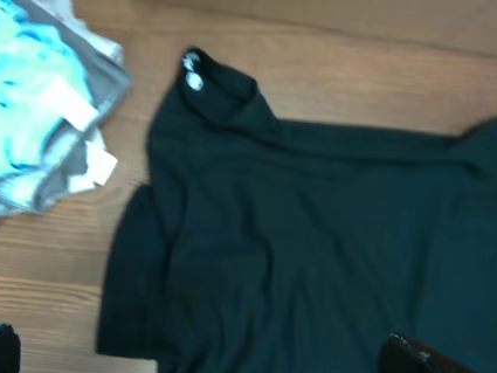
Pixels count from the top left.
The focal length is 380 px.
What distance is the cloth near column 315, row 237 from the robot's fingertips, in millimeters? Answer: 416 millimeters.
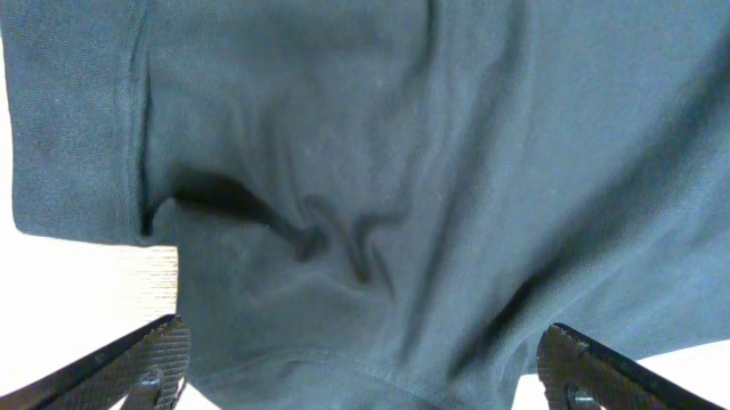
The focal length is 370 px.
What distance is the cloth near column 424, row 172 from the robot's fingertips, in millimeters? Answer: 127 millimeters.
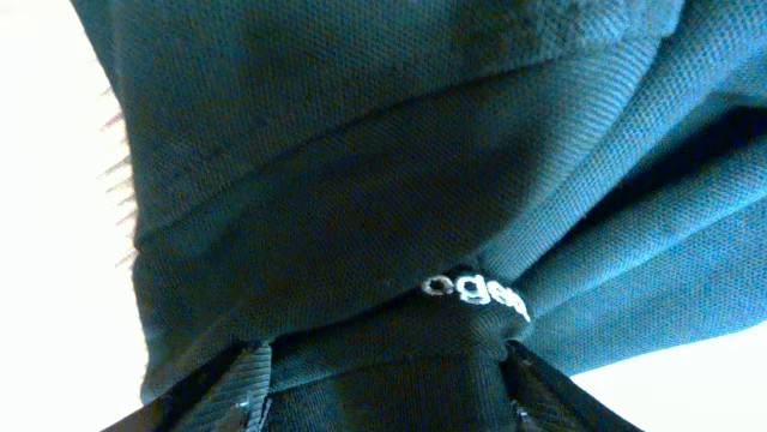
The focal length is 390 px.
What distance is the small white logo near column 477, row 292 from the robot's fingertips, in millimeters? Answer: 31 millimeters.
